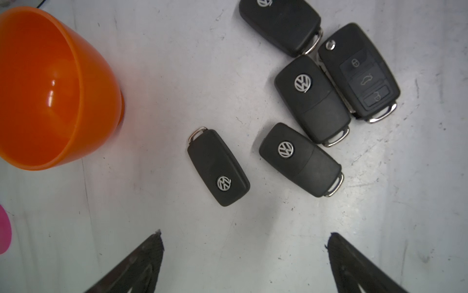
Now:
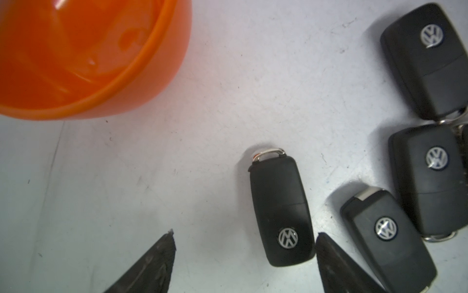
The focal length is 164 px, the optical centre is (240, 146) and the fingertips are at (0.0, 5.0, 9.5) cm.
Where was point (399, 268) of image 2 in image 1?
[308, 174]
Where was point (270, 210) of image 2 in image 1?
[206, 169]
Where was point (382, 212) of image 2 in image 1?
[280, 139]
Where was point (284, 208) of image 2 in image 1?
[215, 164]
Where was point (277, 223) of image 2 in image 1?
[214, 176]
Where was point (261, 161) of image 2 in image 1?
[194, 140]
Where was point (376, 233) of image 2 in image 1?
[280, 155]
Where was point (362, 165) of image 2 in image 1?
[267, 112]
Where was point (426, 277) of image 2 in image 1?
[334, 172]
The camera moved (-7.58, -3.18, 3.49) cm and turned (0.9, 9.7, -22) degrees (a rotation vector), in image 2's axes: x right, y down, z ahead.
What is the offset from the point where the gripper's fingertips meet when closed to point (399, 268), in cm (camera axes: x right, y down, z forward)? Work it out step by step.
Match in image 1: (308, 174)
Lens distortion: small
Without the rotation = (308, 174) rotated by (-0.9, -9.7, 22) degrees = (263, 193)
Disparity in x = 263 - 399 = -136 px
Pixels from centre = 263 - 240 = 23 px
Depth = (focal length · move right - pixels from centre · move ahead) / disparity = (164 · (-7.58) - 23 · 3.49) / (-136) = (-1243.12 - 80.27) / (-136) = -1323.39 / (-136) = 9.7 cm
Right of the camera ≈ 9.5 cm
Down from the camera ≈ 6.8 cm
Offset = (right, down, depth) - fingertips = (9.5, 6.8, 9.7) - (0.0, 5.0, 9.5) = (9.5, 1.8, 0.2) cm
Is that point where the fingertips would close? no
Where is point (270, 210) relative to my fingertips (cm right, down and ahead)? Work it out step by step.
Match in image 1: (206, 169)
Lens distortion: small
Without the rotation = (206, 169) rotated by (-0.9, -9.7, 22) degrees = (169, 152)
Disparity in x = 169 - 270 = -101 px
Pixels from centre = 169 - 240 = -71 px
Depth = (focal length · move right - pixels from centre · move ahead) / disparity = (164 · (-7.58) - (-71) · 3.49) / (-101) = (-1243.12 - (-247.79)) / (-101) = -995.33 / (-101) = 9.9 cm
Right of the camera ≈ 1.8 cm
Down from the camera ≈ 3.6 cm
Offset = (right, down, depth) - fingertips = (1.8, 3.6, 9.9) - (0.0, 5.0, 9.5) = (1.8, -1.4, 0.4) cm
Is that point where the fingertips would close? maybe
